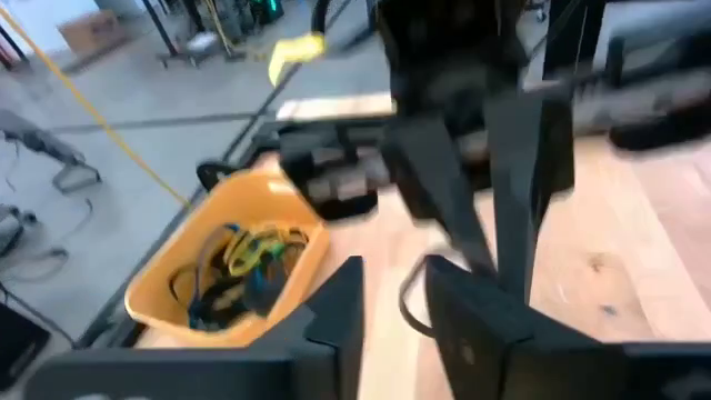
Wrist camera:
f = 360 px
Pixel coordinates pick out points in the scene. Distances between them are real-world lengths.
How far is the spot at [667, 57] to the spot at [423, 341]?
26.3 cm

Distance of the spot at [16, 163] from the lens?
287.0 cm

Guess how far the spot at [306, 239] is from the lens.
40.8 cm

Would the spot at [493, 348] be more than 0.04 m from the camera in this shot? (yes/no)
yes

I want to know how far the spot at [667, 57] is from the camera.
13.3 cm

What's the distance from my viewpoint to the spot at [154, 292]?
34.2 cm

